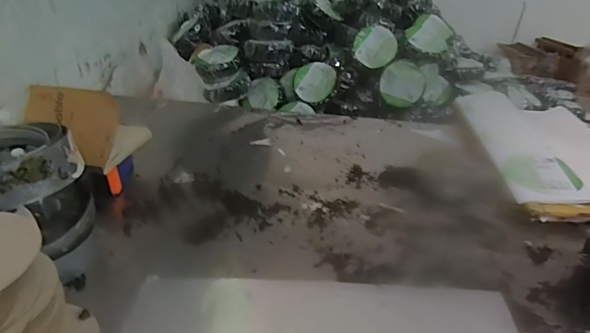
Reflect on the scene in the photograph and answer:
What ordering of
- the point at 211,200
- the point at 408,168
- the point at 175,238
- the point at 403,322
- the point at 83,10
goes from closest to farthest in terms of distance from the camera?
the point at 403,322 < the point at 175,238 < the point at 211,200 < the point at 408,168 < the point at 83,10

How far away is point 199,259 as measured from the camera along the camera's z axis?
0.711 metres

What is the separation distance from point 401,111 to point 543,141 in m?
0.553

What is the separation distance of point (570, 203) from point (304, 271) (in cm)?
54.6

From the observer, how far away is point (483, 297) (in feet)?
2.113

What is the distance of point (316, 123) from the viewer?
3.634 feet

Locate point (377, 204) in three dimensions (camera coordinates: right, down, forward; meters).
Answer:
(0.167, 0.076, 0.856)

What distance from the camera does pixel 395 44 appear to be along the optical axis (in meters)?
1.497

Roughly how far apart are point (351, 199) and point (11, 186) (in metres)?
0.544

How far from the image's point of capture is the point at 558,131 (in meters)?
1.036

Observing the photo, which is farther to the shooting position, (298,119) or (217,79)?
(217,79)

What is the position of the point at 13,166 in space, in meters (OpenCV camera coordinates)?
(-0.344, 0.001, 0.563)

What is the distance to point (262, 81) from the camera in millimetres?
1532

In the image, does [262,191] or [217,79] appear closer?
[262,191]

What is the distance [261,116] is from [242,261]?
1.684ft

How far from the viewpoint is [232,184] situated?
87.8 centimetres

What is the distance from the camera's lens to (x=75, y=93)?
0.820 m

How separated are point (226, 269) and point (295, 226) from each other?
14.9cm

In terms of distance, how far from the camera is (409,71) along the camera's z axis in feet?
4.810

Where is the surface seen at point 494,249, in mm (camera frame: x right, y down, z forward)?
(361, 149, 741)

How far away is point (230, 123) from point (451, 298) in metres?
0.672

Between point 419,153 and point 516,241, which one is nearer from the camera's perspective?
point 516,241

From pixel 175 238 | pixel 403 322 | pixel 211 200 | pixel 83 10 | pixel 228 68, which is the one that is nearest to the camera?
pixel 403 322
